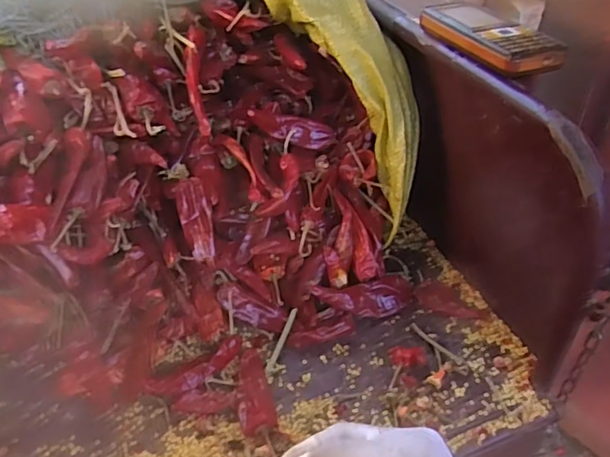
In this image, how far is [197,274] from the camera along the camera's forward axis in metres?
0.512

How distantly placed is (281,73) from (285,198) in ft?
0.549

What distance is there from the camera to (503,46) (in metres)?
0.404

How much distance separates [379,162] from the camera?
0.539 metres

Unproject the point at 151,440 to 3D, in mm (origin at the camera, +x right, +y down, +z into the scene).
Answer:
(-124, 172, 430)

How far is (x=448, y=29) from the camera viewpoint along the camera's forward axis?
0.447 metres

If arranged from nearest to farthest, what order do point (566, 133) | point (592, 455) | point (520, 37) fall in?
point (566, 133)
point (520, 37)
point (592, 455)

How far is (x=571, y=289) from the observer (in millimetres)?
392

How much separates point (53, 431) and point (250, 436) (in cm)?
16.6

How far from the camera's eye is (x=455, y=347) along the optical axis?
0.491 metres

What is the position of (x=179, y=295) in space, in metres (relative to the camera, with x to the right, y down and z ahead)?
(-0.113, 0.061, 0.484)

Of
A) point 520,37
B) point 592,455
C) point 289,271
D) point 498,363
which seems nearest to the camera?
point 520,37

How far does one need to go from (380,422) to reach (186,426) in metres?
0.161

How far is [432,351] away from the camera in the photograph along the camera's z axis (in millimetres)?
482

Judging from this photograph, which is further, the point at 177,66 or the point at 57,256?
the point at 177,66

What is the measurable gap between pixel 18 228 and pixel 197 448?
222 mm

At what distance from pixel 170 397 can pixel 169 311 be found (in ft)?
0.271

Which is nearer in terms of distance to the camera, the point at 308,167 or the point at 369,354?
the point at 369,354

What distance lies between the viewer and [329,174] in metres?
0.548

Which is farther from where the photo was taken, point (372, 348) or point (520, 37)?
point (372, 348)

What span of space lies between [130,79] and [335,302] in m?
0.273

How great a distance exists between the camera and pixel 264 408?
1.388ft

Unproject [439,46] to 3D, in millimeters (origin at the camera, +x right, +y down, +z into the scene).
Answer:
(118, -159, 464)
